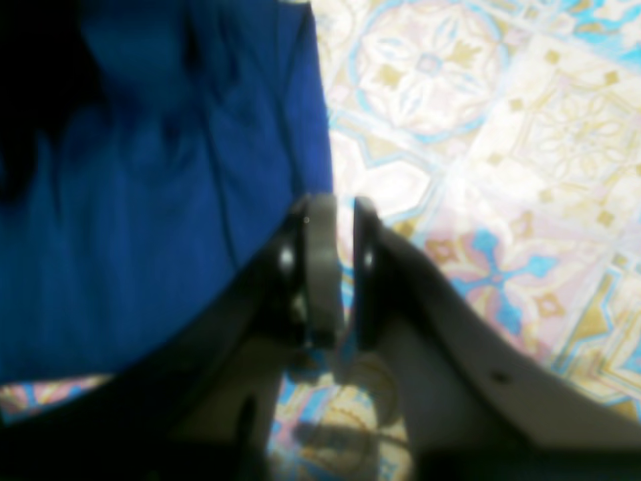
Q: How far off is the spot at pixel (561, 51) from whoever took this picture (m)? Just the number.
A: 0.191
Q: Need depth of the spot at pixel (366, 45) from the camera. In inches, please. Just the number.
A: 7.9
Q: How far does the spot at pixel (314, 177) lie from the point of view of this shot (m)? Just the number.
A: 0.185
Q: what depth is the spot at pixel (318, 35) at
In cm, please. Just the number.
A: 20.2
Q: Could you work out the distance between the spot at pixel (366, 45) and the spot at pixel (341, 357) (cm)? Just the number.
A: 17.0
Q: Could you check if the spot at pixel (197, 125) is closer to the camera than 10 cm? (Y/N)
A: N
